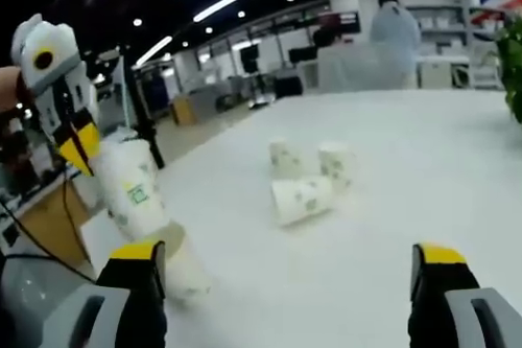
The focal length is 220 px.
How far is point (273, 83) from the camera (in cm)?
486.3
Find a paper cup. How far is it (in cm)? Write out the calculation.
Position in the image: (301, 199)
Opposite edges: (300, 179), (307, 217)
Size in the image = √((307 − 300)² + (217 − 179)²) = 39 px
True size ≈ 5.5 cm
Distance = focal length × true size / size in the image = 220 × 5.5 / 39 = 31.0 cm
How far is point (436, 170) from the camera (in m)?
0.339
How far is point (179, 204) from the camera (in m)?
0.433
